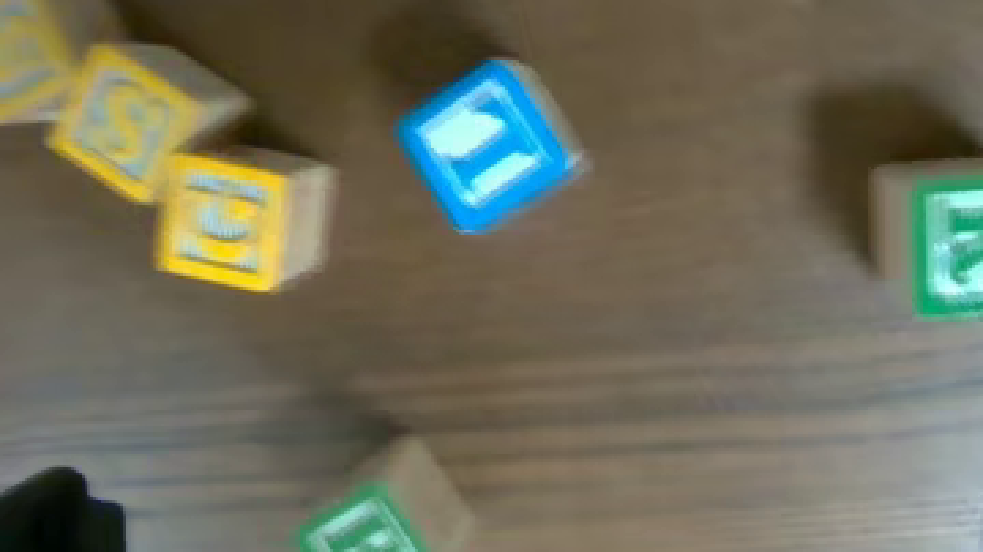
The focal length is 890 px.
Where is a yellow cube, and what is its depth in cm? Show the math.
Pixel: (151, 102)
Edge pixels: (104, 179), (184, 59)
Span in the image = sqrt((184 - 104)^2 + (179 - 59)^2) = 144 px
Actual span: about 3.7 cm
Distance from the camera = focal length * actual span / span in the image = 890 * 3.7 / 144 = 22.9 cm
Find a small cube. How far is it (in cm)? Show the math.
Pixel: (492, 146)
Edge pixels: (451, 85), (530, 203)
Span in the image = sqrt((530 - 451)^2 + (203 - 85)^2) = 142 px
Actual span: about 3.2 cm
Distance from the camera = focal length * actual span / span in the image = 890 * 3.2 / 142 = 20.1 cm
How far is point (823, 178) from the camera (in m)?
0.221
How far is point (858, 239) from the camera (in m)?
0.221
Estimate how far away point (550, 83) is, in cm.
23.0
